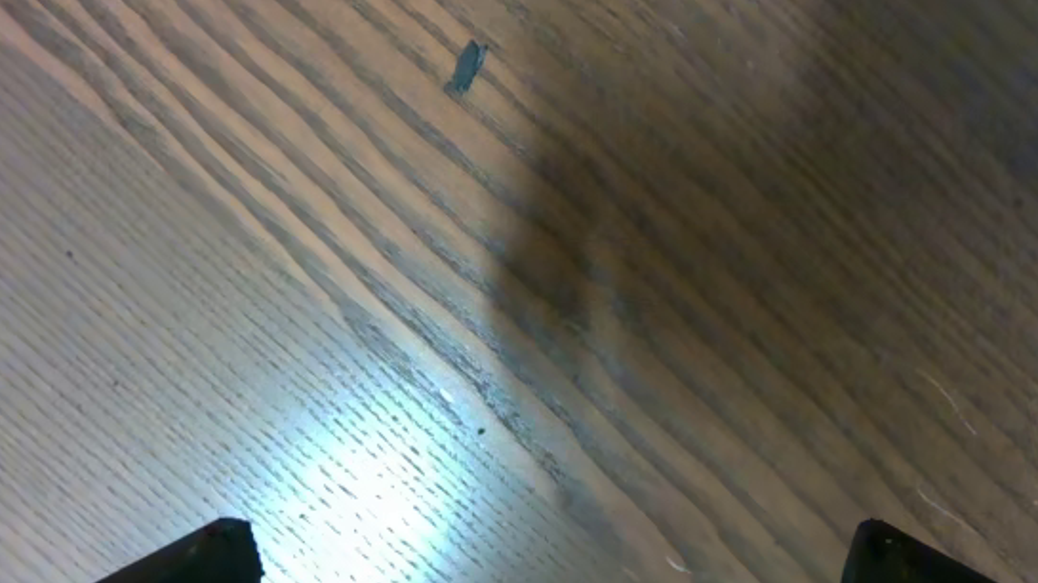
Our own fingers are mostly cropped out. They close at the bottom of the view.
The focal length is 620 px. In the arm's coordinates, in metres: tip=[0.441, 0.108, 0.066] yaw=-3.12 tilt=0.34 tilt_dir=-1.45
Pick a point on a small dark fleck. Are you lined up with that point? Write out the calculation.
Small dark fleck: pixel (473, 52)
Spot straight below the gripper: (546, 421)
Offset right in the picture ≈ -0.021 m
Offset up in the picture ≈ 0.099 m
Picture right, in the arm's axes = (cos(yaw), sin(yaw)) = (cos(-3.12), sin(-3.12)) = (-1.000, -0.022)
Picture up, in the arm's axes = (-sin(yaw), cos(yaw)) = (0.022, -1.000)
Move = offset right · picture right + offset up · picture up = -0.021 · (-1.000, -0.022) + 0.099 · (0.022, -1.000) = (0.023, -0.099) m
Goal = tip + move = (0.441, 0.108) + (0.023, -0.099) = (0.464, 0.009) m
Distance to move = √(0.023² + (-0.099)²) = 0.102 m
Lined up (within 0.02 m)? 0.102 ≥ 0.02, so no
